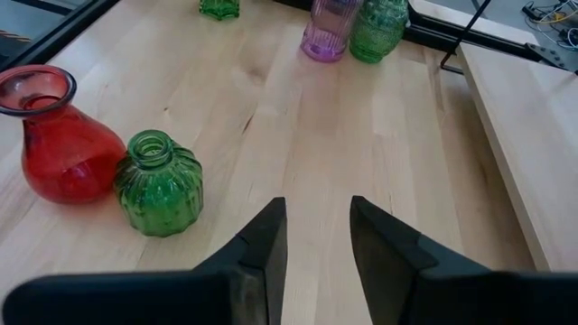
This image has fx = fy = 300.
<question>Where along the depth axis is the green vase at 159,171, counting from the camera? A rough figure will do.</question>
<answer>From the viewpoint of this photo, the green vase at 159,171 is 8 inches away.</answer>
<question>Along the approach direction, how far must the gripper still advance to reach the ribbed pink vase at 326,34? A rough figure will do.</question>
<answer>Counting only the direction the gripper points, the ribbed pink vase at 326,34 is ahead of the jaw tips by 13 inches.</answer>
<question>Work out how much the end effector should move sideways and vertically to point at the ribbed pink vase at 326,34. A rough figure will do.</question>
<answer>The planar move that aligns the end effector with the ribbed pink vase at 326,34 is 2 inches right and 3 inches up.</answer>
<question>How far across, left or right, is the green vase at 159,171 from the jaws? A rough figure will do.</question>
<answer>Relative to the jaws, the side-to-side position of the green vase at 159,171 is 4 inches left.</answer>
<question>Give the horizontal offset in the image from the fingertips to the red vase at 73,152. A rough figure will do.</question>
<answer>The arm's lateral step to align the jaws with the red vase at 73,152 is 6 inches left.</answer>
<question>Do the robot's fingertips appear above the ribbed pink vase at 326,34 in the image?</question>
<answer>No.</answer>
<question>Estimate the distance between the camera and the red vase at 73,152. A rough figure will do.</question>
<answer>The red vase at 73,152 lies at roughly 8 inches from the camera.</answer>
